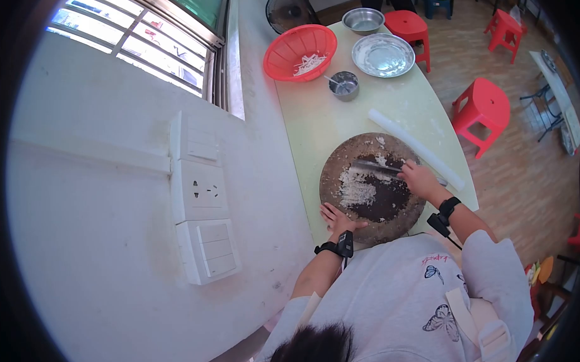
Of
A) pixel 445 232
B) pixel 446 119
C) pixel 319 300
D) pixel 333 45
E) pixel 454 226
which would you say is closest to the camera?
pixel 319 300

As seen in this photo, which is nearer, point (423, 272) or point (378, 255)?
point (423, 272)

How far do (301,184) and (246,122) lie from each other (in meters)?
0.30

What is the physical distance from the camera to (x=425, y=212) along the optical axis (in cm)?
48.2

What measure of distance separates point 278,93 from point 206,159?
608 mm

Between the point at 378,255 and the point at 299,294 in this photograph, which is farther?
the point at 378,255

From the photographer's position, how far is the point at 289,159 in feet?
2.24

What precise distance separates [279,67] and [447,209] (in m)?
0.77

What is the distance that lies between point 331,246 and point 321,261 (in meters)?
0.06

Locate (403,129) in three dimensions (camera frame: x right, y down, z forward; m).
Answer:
(0.366, -0.170, 0.533)

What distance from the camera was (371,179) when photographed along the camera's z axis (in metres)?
0.54

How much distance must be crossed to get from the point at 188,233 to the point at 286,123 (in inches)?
24.25

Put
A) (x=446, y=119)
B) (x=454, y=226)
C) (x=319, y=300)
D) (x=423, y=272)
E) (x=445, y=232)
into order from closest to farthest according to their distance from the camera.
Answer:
(x=423, y=272) < (x=319, y=300) < (x=454, y=226) < (x=445, y=232) < (x=446, y=119)

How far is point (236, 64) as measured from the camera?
54.8 cm

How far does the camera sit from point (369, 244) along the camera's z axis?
51.8cm

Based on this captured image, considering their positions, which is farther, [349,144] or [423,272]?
[349,144]

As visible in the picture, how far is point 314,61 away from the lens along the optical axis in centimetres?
70.3

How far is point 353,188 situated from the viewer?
1.830 feet

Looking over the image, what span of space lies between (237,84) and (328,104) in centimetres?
33.6

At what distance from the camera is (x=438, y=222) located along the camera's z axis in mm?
337

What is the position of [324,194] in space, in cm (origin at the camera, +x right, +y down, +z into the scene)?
(10.8, 4.4, 60.5)

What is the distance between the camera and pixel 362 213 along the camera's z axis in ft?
1.79

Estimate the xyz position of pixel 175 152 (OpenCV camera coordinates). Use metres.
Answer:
(-0.167, -0.041, 0.245)
